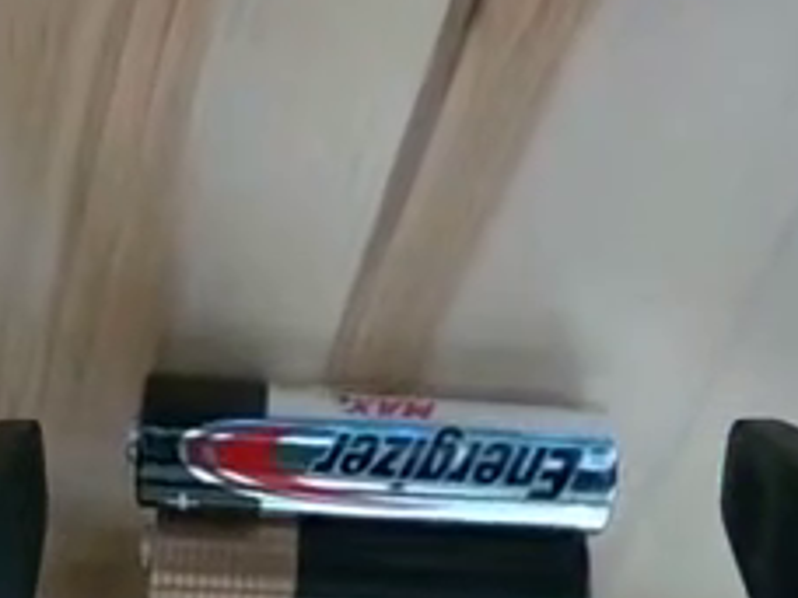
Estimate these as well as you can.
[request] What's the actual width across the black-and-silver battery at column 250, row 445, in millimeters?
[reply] 11mm
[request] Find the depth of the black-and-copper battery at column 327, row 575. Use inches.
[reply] 4.5in
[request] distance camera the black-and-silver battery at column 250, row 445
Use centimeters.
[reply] 10.6cm
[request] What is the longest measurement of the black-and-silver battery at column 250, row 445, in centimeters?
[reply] 4.6cm
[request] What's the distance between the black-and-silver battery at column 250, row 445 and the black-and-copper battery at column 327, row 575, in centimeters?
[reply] 1.8cm
